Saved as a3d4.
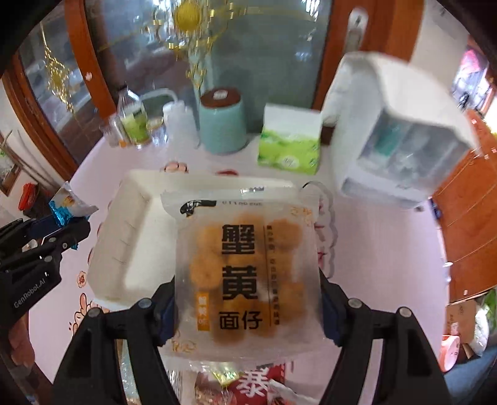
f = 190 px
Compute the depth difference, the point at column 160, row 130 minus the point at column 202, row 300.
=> 351 mm
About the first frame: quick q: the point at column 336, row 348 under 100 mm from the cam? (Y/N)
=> N
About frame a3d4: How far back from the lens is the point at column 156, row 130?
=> 426 mm
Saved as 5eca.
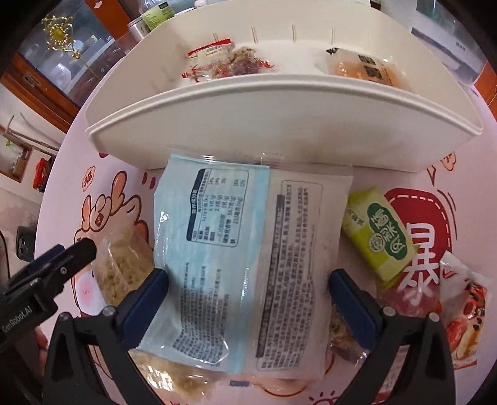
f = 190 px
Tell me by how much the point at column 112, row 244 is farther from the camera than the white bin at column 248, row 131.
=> 25 mm
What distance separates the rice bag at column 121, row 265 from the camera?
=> 122 mm
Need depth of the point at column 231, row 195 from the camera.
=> 100 mm
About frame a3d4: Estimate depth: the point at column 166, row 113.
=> 394 mm
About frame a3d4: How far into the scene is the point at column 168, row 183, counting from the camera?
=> 327 mm
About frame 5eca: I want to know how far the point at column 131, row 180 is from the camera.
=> 178 mm
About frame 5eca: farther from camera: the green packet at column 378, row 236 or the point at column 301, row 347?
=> the green packet at column 378, row 236
